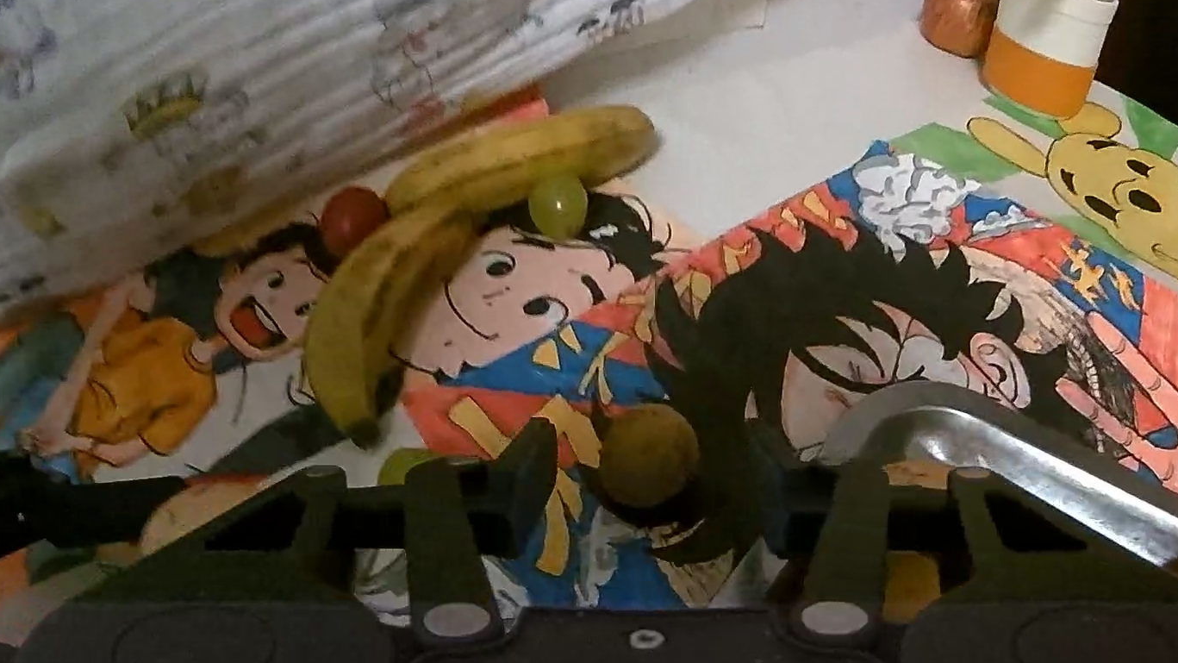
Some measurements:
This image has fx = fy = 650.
Would a gripper entering from the right border of the photo reach the orange-and-white cup sooner than one entering from the left border?
[A] no
[B] yes

B

If I want a cropped picture showing the orange-and-white cup without the green fruit at x=560, y=196, should I cut from the left or right side?
[A] right
[B] left

B

Between the brown fruit at x=957, y=9 and the green fruit at x=560, y=196, which has the larger pixel column number, counting from the image's left edge: the green fruit at x=560, y=196 or the brown fruit at x=957, y=9?
[A] the brown fruit
[B] the green fruit

A

